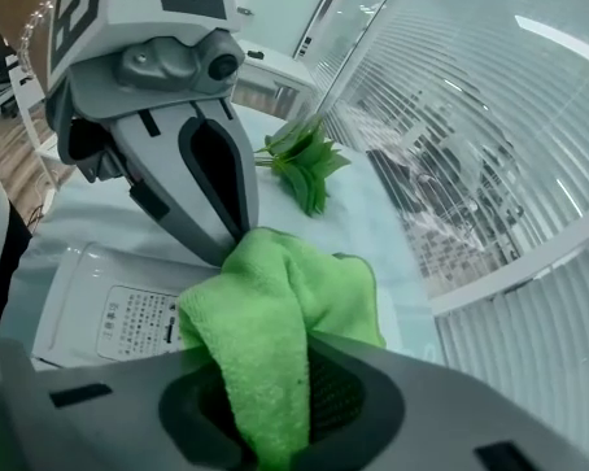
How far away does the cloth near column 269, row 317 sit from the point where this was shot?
Close to 0.087 metres.
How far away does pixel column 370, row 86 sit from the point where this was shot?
Close to 0.668 metres.
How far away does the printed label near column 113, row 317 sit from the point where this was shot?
Close to 0.075 metres.
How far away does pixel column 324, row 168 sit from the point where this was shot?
Close to 0.278 metres.
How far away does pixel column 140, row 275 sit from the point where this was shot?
Close to 0.092 metres.
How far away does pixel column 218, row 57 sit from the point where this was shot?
Close to 0.075 metres.
